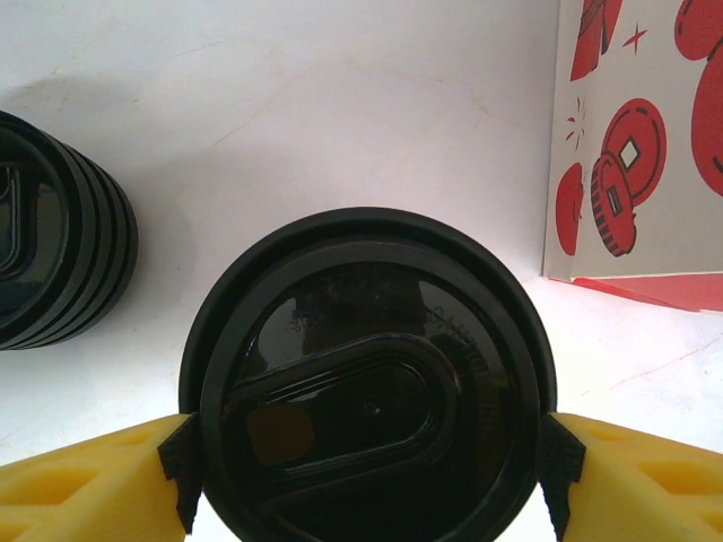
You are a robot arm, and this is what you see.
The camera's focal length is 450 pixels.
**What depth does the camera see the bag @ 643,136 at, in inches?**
5.5 inches.

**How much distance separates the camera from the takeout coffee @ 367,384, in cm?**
9.5 centimeters.

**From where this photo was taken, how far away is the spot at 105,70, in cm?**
21.6 centimeters.

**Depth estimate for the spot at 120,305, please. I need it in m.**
0.211 meters.

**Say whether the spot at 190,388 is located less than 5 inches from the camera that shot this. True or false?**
True.

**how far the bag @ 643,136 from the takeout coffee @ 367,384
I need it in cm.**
11.9 centimeters.

